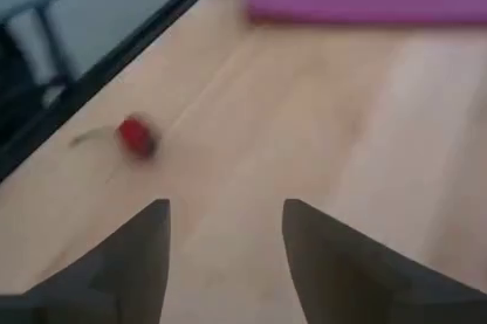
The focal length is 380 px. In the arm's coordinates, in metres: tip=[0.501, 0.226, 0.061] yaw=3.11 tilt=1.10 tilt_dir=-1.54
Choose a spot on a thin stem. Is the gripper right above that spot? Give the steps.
Thin stem: at (96, 133)
Spot straight below the gripper: (238, 294)
Offset right in the image ≈ -0.075 m
Offset up in the image ≈ 0.093 m
Image right, in the arm's axes = (cos(yaw), sin(yaw)) = (cos(3.11), sin(3.11)) = (-1.000, 0.032)
Image up, in the arm's axes = (-sin(yaw), cos(yaw)) = (-0.032, -1.000)
Move = offset right · image right + offset up · image up = -0.075 · (-1.000, 0.032) + 0.093 · (-0.032, -1.000) = (0.072, -0.095) m
Goal = tip + move = (0.501, 0.226) + (0.072, -0.095) = (0.573, 0.131) m
Length of the move = √(0.072² + (-0.095)²) = 0.119 m
Lined up (within 0.02 m)? 0.119 ≥ 0.02, so no
